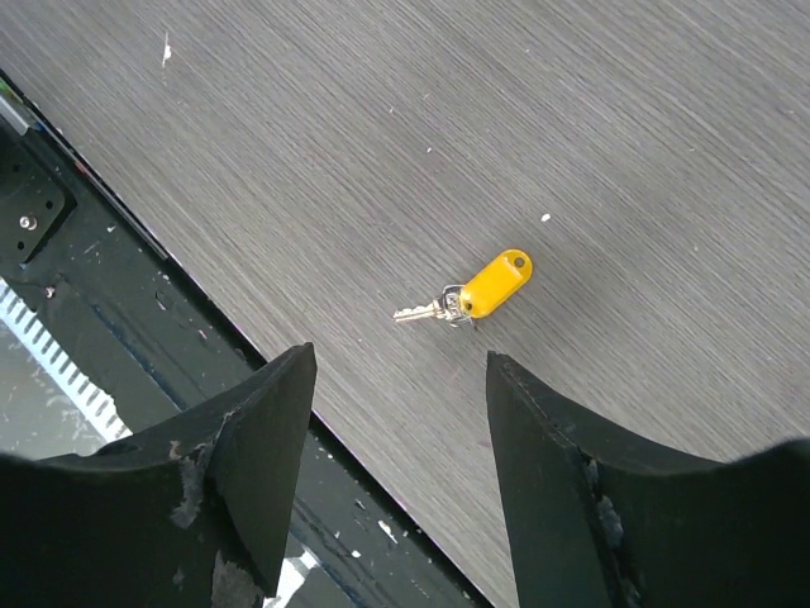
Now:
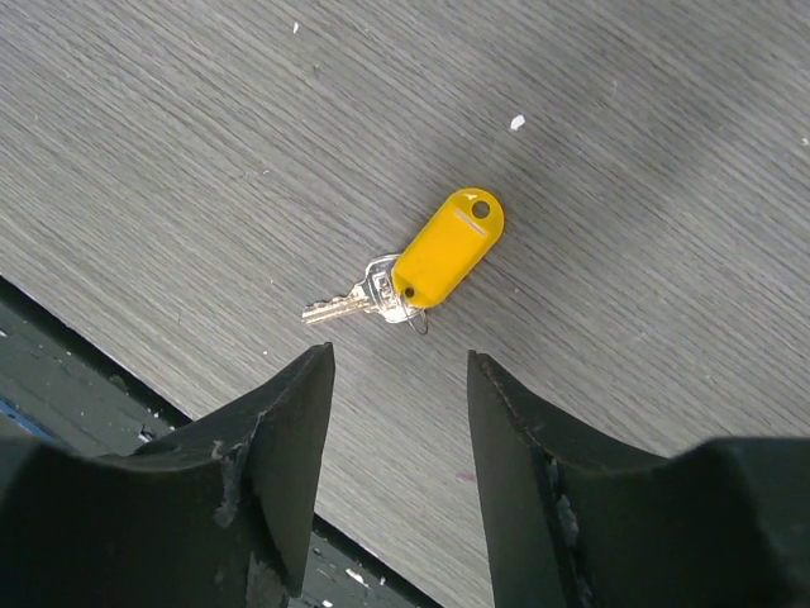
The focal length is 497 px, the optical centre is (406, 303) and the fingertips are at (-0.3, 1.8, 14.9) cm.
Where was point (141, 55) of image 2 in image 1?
[331, 148]
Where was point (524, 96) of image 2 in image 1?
[551, 204]
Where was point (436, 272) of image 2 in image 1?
[487, 296]
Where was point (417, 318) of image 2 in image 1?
[469, 325]
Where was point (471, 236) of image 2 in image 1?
[511, 276]
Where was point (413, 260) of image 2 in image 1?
[475, 286]
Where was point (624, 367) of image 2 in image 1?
[595, 370]
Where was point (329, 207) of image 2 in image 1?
[427, 249]
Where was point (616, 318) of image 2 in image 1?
[592, 337]
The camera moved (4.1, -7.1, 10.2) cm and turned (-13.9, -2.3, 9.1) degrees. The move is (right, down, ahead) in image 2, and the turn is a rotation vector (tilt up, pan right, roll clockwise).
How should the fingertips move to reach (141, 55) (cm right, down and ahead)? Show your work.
In image 1: (331, 148)
Lens distortion: small
Corrected for the turn = (331, 148) rotated by (13.9, 2.3, -9.1) degrees = (308, 18)
Parallax in x = 308 - 141 = 167 px
Pixels from centre = 308 - 406 = -98 px
Depth = (focal length * move right - pixels from centre * move ahead) / parallax = (497 * 4.1 - (-98) * 10.2) / 167 = (2037.7 - (-999.6)) / 167 = 3037.3 / 167 = 18.2 cm
Right of the camera ≈ -9.9 cm
Down from the camera ≈ -9.2 cm
Offset = (right, down, depth) - fingertips = (-9.9, -9.2, 18.2) - (-0.3, 1.8, 14.9) = (-9.6, -11.0, 3.3) cm
Between the fingers? no
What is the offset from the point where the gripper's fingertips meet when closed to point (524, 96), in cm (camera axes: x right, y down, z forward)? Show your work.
In image 1: (551, 204)
Lens distortion: small
Corrected for the turn = (551, 204) rotated by (13.9, 2.3, -9.1) degrees = (558, 41)
Parallax in y = 41 - 96 = -55 px
Pixels from centre = 41 - 303 = -262 px
Depth = (focal length * move down - pixels from centre * move ahead) / parallax = (497 * (-7.1) - (-262) * 10.2) / (-55) = (-3528.7 - (-2672.4)) / (-55) = -856.3 / (-55) = 15.6 cm
Right of the camera = (x - centre x) * depth / focal length = (524 - 406) * 15.6 / 497 = 3.7 cm
Down from the camera = (y - centre y) * depth / focal length = (96 - 303) * 15.6 / 497 = -6.5 cm
Offset = (right, down, depth) - fingertips = (3.7, -6.5, 15.6) - (-0.3, 1.8, 14.9) = (4.0, -8.3, 0.7) cm
Between the fingers? no
